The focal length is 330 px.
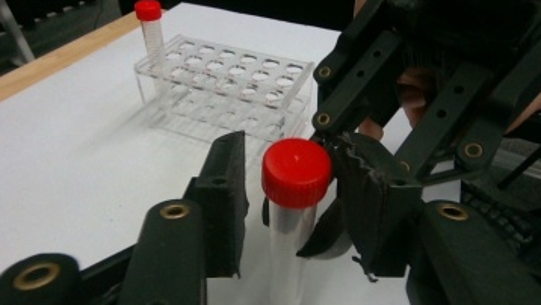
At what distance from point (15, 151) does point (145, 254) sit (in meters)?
0.353

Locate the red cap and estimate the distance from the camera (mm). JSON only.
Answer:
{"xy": [295, 172], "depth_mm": 96}

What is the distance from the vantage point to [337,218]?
120 mm

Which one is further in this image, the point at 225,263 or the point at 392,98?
the point at 392,98

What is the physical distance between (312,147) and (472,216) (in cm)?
4.8

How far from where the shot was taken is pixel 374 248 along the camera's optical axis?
0.249 feet

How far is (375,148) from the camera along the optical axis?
8.8 cm

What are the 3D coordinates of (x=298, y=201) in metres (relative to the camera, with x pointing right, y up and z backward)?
(0.008, -0.015, -0.098)

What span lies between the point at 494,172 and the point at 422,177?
1.325 metres

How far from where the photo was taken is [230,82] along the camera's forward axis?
298 millimetres

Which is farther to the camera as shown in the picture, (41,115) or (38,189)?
(41,115)

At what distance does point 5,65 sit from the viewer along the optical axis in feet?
5.325

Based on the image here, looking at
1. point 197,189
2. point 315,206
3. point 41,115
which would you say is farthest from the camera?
point 41,115

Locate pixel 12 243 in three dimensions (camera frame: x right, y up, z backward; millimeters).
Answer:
(-199, -71, -248)

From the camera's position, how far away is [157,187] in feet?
0.954

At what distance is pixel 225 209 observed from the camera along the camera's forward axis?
7.7 cm

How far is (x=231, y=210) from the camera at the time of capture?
3.06 inches

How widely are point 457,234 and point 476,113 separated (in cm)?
7.0
